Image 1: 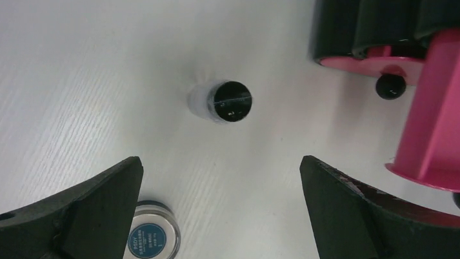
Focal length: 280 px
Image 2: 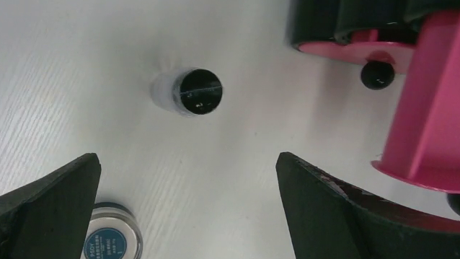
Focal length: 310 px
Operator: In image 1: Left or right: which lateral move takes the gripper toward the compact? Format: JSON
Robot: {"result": "left"}
